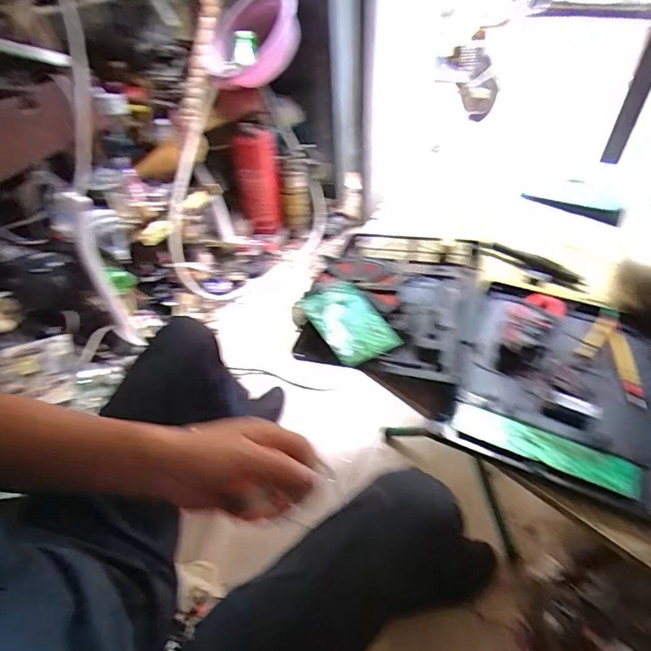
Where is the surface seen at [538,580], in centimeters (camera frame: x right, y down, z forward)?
(42.3, 50.6, 84.1)

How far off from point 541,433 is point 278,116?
61.42 inches

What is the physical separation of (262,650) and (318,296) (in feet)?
1.520

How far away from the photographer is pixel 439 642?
0.807m

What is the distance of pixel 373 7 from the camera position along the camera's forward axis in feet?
5.451

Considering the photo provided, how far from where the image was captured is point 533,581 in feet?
2.756

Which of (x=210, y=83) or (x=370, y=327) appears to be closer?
(x=370, y=327)

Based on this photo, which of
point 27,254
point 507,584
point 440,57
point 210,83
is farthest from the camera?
point 440,57

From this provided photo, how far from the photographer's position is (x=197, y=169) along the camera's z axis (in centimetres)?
145.7

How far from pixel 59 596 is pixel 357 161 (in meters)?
2.151

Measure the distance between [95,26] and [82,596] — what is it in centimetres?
177.9

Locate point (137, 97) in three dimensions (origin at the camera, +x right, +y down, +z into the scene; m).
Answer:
(-0.632, -0.765, 1.418)

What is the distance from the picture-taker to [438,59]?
2.365 metres

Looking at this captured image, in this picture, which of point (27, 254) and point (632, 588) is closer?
point (632, 588)

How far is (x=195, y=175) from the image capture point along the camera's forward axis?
4.769ft

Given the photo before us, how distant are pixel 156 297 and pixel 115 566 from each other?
1.044 meters

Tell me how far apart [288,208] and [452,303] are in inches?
44.42

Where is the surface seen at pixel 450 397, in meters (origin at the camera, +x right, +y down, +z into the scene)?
(0.184, 0.106, 0.622)

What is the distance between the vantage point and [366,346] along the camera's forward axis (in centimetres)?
62.2

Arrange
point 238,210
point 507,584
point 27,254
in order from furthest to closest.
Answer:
point 238,210
point 27,254
point 507,584

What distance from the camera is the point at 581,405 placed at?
0.581m

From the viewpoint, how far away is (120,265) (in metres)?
1.284

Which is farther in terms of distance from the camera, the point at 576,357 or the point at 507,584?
the point at 507,584
